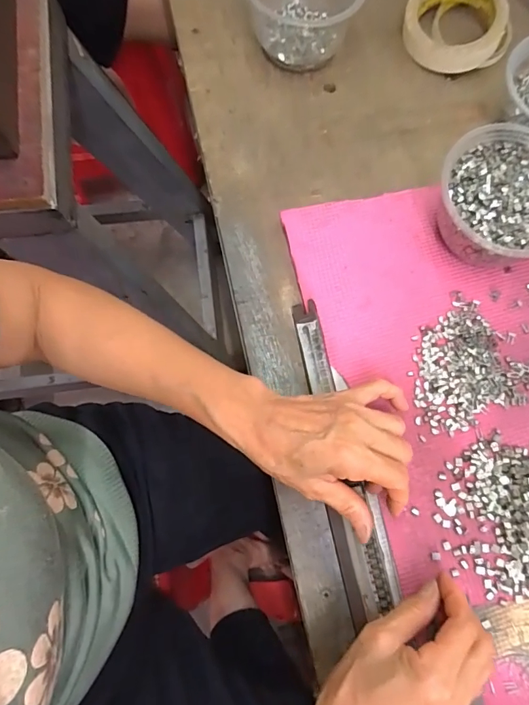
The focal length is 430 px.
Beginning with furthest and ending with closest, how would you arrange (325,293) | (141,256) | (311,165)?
1. (141,256)
2. (311,165)
3. (325,293)

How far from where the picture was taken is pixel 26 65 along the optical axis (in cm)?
51.5

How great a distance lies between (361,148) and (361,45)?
0.400 feet

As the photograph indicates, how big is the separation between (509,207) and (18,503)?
407 mm

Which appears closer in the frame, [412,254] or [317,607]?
[317,607]

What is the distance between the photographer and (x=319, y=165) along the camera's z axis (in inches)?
16.92

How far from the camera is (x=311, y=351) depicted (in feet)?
1.19

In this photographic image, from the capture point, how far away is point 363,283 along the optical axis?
0.39 metres

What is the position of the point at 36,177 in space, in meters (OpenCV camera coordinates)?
(-0.224, -0.172, 0.470)

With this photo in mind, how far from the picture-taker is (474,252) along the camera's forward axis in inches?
13.83

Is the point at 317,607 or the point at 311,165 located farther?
the point at 311,165

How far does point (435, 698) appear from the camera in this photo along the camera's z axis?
8.75 inches

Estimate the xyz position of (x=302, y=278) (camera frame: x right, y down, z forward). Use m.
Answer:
(0.037, -0.064, 0.387)

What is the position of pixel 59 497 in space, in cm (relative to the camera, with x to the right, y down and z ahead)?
(-17.0, 12.5, 37.3)

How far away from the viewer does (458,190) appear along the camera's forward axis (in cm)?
34.7

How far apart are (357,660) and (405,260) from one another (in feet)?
1.04

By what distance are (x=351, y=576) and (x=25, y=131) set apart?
20.61 inches

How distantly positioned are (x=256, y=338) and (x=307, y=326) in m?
0.05

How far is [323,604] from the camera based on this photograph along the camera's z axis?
322 mm

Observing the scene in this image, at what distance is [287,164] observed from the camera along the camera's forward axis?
43.0 cm

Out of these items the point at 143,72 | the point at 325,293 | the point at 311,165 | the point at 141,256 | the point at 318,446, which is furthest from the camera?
the point at 141,256

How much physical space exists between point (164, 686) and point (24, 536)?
1.106ft
